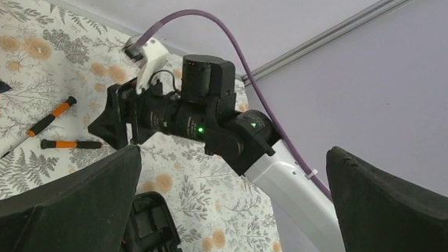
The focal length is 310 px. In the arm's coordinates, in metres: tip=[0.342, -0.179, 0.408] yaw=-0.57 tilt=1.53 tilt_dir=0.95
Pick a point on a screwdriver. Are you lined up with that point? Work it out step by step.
Screwdriver: pixel (46, 121)
Where the gripper would land if lowered vertically: left of the image
Gap right in the image ~ 0.012 m
Gap up in the image ~ 0.195 m
Image right, in the arm's axes = (cos(yaw), sin(yaw)) = (cos(-0.57), sin(-0.57)) = (0.842, -0.540)
Image up, in the arm's axes = (-sin(yaw), cos(yaw)) = (0.540, 0.842)
Move = gap right * image right + gap up * image up = 0.012 * (0.842, -0.540) + 0.195 * (0.540, 0.842) = (0.115, 0.158) m
New position = tip + move = (0.342, -0.179) + (0.115, 0.158) = (0.457, -0.021) m
Distance to move = sqrt(0.115**2 + 0.158**2) = 0.195 m
Lined up (within 0.02 m)? 0.195 >= 0.02, so no
